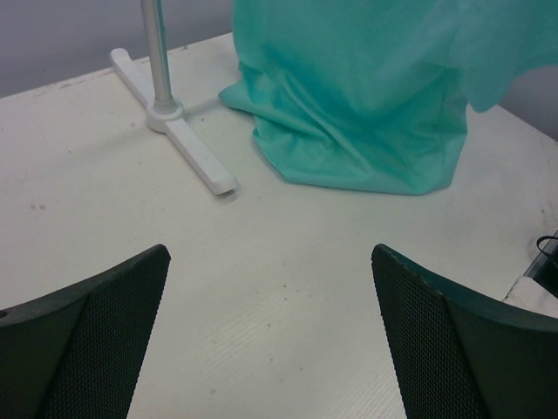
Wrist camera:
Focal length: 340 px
Tell me the distance from the viewpoint to the spot at column 441, row 389. In mm, please. A rough figure will do. Digits only.
Answer:
88
How far back from the lens is the spot at column 158, row 375 in mm? A rough figure will do. Digits only.
Answer:
334
Check whether the distance from the camera to the spot at column 285, row 392 exceeds 200 mm. (Y/N)
Answer:
Y
How far apart, point to point, are the spot at column 158, row 348 and the spot at column 506, row 227 in mm? A rough figure will do. Digits only.
Answer:
508
If I'm looking through this camera, how far away is the spot at column 312, row 303 in mm? A rough figure will do. Digits only.
Answer:
400
Does the spot at column 496, row 225 lie farther from the camera than the spot at column 158, row 348? (Y/N)
Answer:
Y
Compute the depth of the spot at column 506, row 227 in camera coordinates. In mm, please. A rough figure will do. Digits only.
Answer:
510
